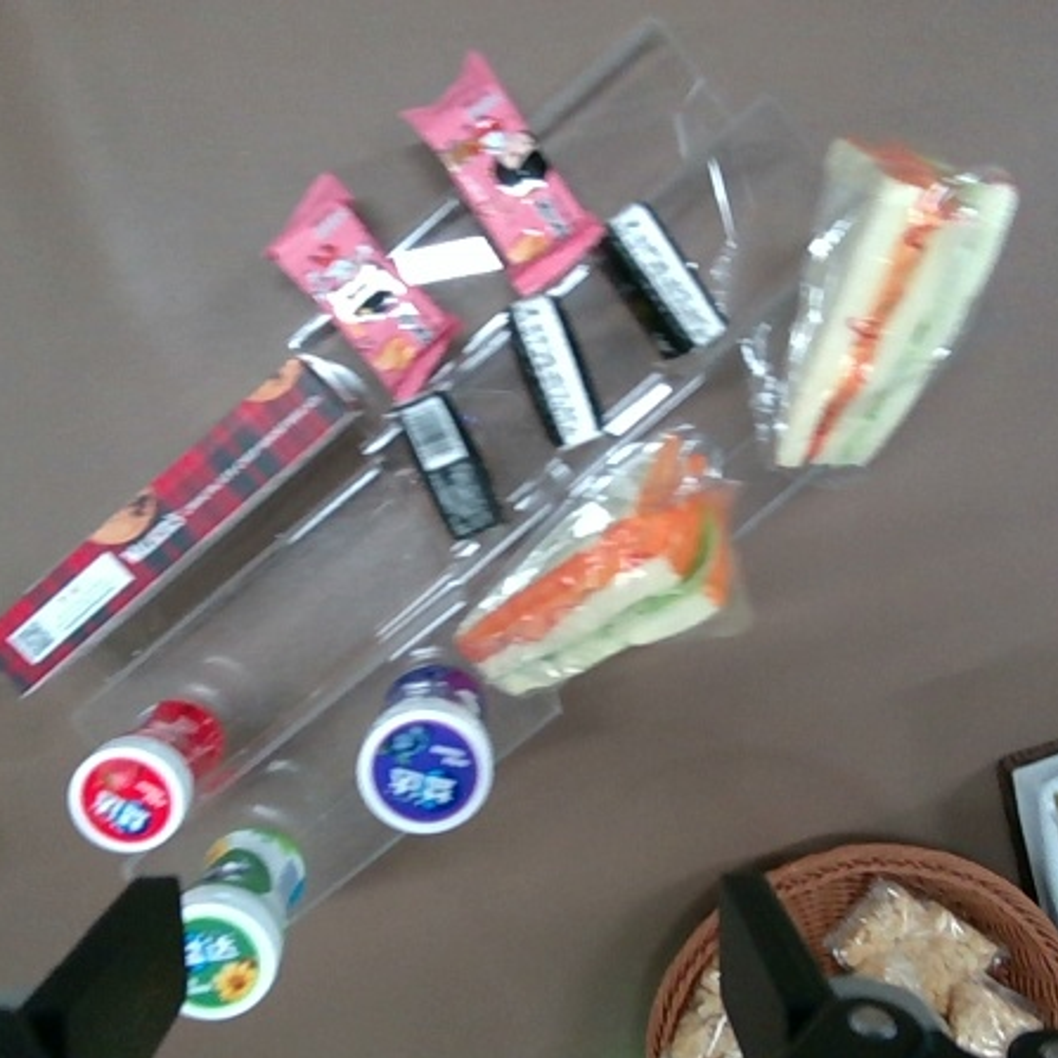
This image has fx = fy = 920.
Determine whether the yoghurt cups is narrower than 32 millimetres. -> nope
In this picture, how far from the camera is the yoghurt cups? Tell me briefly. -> 377 millimetres, roughly.
